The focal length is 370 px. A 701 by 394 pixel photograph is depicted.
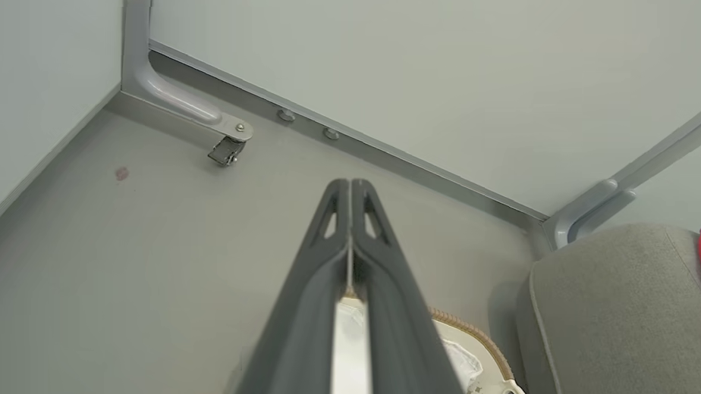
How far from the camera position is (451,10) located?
55.1 cm

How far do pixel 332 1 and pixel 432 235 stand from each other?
0.48 metres

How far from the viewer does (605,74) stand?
614 mm

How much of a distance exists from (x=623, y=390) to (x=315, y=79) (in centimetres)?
62.8

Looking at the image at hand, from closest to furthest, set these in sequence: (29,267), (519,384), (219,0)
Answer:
(29,267) → (219,0) → (519,384)

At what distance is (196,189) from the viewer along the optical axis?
58.5 centimetres

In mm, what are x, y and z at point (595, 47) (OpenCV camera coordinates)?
(397, -242, 581)

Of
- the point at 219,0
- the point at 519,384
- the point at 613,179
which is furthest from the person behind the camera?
the point at 613,179

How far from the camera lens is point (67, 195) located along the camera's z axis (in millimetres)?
487

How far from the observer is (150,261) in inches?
19.36

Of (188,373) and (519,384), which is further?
(519,384)

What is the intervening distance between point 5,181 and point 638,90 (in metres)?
0.92

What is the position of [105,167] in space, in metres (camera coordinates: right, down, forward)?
(-0.367, -0.044, 0.534)

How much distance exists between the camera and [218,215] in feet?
1.89

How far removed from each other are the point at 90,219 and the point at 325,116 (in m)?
0.43

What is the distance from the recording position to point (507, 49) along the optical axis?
1.946 feet

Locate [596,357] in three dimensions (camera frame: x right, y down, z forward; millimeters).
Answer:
(323, 210, 496)

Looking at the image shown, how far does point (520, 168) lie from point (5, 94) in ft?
2.69

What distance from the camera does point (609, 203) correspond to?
0.83 meters

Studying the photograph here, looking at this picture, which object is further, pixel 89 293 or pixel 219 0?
pixel 219 0

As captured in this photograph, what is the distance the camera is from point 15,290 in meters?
0.40

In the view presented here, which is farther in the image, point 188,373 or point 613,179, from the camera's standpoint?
point 613,179

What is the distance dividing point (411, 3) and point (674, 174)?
0.67 metres
